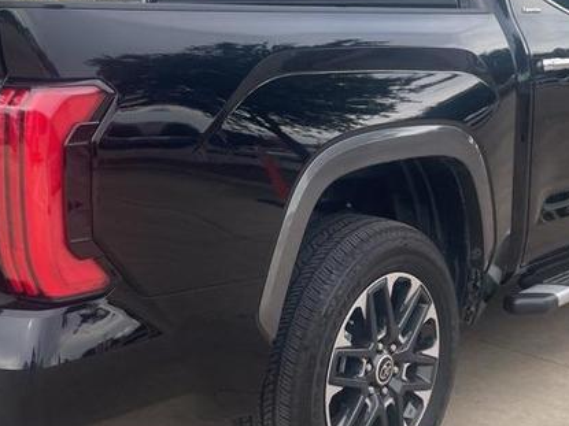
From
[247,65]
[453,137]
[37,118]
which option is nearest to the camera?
[37,118]

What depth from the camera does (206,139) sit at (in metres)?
2.30

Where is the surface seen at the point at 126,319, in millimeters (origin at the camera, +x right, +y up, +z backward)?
(-349, -235, -2232)

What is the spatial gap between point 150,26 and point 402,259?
1.04 meters

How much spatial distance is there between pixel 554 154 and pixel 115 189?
1.88 meters

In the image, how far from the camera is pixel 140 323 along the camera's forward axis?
226 cm

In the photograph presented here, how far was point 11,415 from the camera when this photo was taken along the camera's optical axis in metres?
2.09

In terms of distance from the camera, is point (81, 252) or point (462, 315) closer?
point (81, 252)

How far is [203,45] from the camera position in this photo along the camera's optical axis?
2321 millimetres

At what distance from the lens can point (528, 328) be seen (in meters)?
4.52

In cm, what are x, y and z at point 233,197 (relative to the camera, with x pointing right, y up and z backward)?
(-12, 4, -237)

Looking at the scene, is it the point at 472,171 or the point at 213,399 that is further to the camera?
the point at 472,171

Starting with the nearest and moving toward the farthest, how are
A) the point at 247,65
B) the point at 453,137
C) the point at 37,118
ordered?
1. the point at 37,118
2. the point at 247,65
3. the point at 453,137

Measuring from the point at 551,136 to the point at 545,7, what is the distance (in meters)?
0.45

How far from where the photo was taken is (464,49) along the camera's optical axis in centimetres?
309

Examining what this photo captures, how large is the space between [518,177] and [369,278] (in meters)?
0.85

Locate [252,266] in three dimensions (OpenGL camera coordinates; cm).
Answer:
(-8, -13, -245)

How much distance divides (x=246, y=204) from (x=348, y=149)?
374 millimetres

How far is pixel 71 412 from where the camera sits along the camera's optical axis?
2.17 meters

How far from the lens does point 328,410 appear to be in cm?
274

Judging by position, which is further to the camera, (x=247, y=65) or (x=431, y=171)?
(x=431, y=171)

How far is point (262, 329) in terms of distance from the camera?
250cm

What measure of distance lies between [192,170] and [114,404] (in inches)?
21.6
